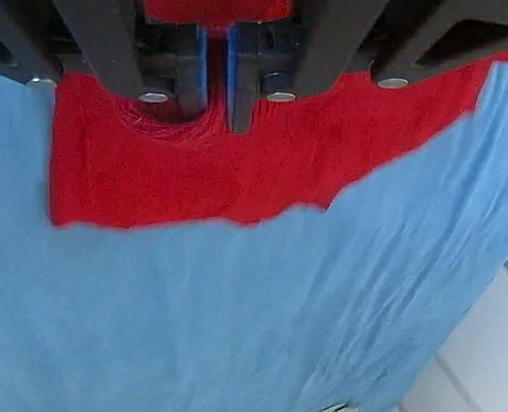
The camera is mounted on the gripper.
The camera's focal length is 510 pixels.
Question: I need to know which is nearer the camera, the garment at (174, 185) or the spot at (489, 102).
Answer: the garment at (174, 185)

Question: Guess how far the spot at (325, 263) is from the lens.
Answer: 0.690 m

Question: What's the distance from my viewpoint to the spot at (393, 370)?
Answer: 1.281 m

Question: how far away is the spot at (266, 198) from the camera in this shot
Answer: 0.507 m

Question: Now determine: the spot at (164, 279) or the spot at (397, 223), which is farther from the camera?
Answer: the spot at (397, 223)

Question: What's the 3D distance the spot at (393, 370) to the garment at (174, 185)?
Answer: 1.056 m

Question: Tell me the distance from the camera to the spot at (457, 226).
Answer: 0.819 m

